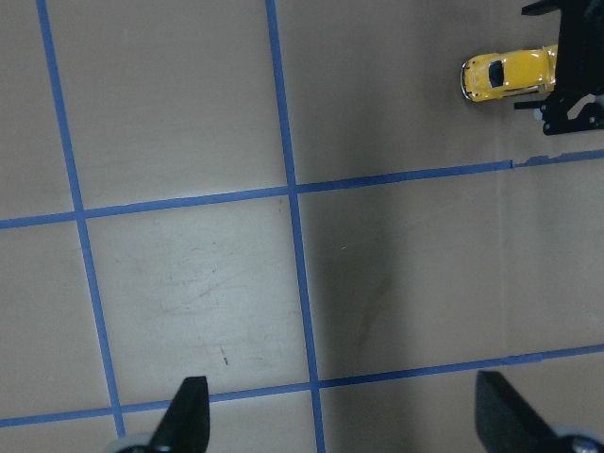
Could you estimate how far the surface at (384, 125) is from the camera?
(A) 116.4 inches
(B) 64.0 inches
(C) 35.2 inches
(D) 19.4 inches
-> D
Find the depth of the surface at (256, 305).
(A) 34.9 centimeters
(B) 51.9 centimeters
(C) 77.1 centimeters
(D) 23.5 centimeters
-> B
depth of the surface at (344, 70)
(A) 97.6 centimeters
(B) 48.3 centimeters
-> B
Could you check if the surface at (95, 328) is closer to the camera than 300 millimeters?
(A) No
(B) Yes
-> A
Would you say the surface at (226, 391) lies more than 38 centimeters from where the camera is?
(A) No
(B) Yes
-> B
